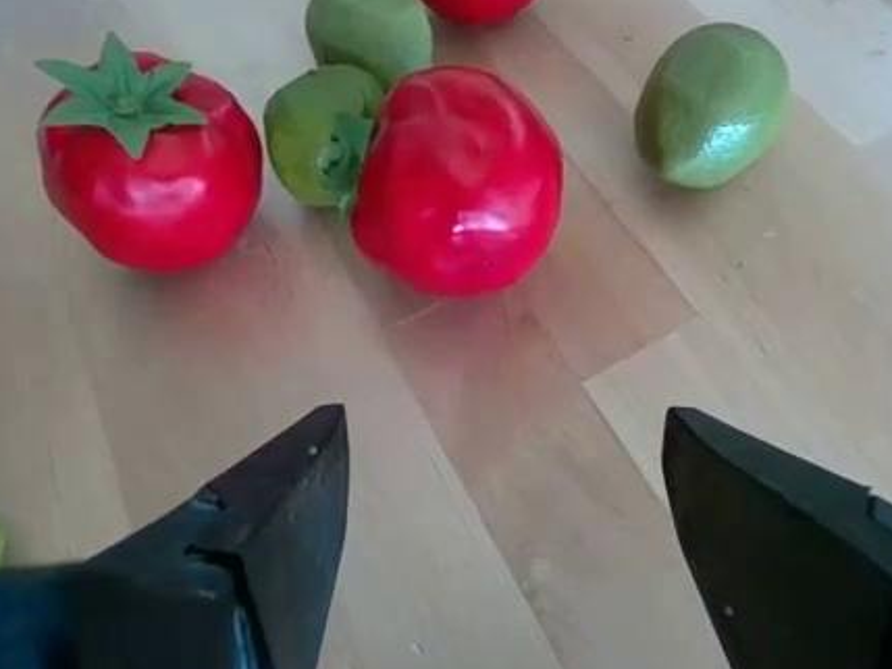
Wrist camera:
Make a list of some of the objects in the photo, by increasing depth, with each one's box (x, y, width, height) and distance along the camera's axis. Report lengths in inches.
red tomato: [351, 66, 212, 229]; 7.3 in
red tomato: [37, 64, 225, 208]; 8.0 in
light green vegetable: [634, 23, 156, 166]; 8.6 in
light green vegetable: [264, 64, 119, 144]; 8.8 in

